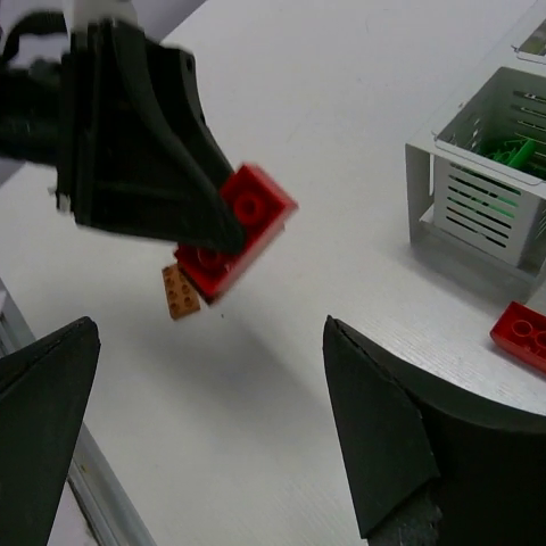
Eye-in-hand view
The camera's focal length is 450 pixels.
Input: If this photo were rotated a quarter turn anticlockwise, which part would the orange brick at (184, 302) end up in, top or bottom? Return JSON.
Output: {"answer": "bottom"}
Input: Is the right half of the image free of the orange brick at (184, 302)? Return JSON.
Output: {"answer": "yes"}
Input: Would turning the camera to the left make the white container at (520, 216) drift toward the edge of the frame? Return JSON.
Output: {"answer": "yes"}
